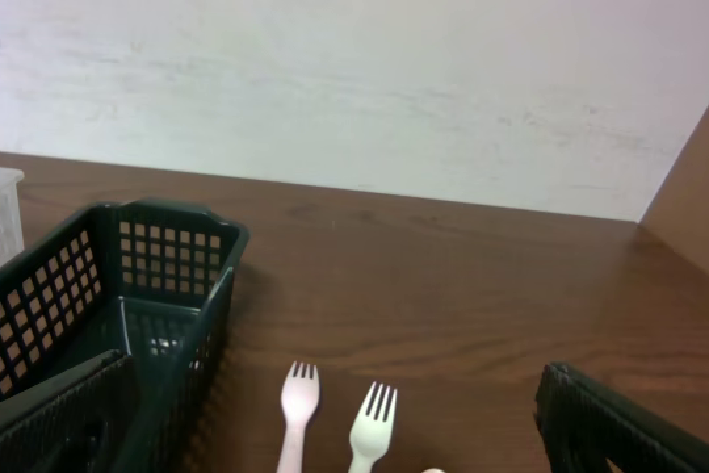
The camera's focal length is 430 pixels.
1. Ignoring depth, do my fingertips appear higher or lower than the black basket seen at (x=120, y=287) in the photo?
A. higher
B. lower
B
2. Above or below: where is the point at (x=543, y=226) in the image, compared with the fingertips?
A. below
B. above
B
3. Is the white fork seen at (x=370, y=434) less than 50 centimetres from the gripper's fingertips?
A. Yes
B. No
A
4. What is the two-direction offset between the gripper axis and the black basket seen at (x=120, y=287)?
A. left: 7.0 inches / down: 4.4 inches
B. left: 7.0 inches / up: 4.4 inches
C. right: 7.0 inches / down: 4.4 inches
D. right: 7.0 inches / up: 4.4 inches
A
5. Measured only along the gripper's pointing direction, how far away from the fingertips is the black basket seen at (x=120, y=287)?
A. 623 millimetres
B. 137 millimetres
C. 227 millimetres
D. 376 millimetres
C
